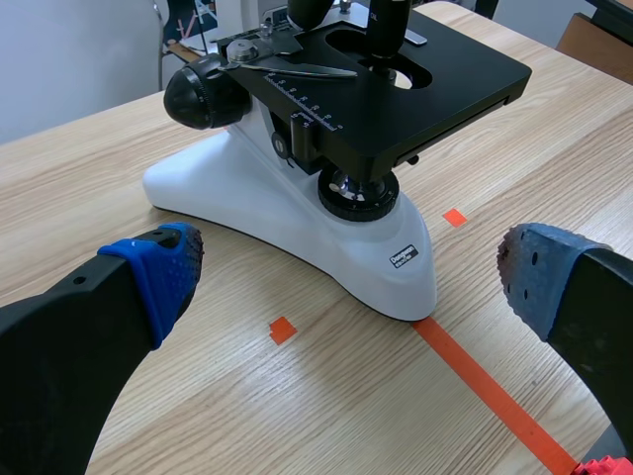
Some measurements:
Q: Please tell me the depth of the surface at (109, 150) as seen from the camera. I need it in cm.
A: 45.7 cm
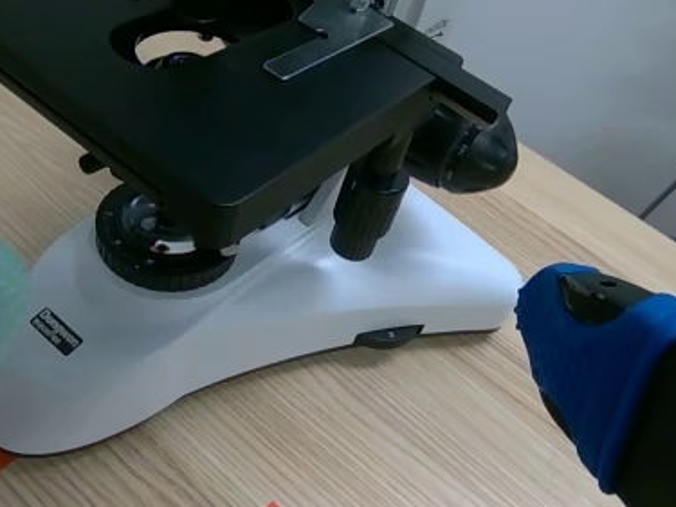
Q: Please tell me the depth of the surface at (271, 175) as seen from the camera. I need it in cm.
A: 20.1 cm
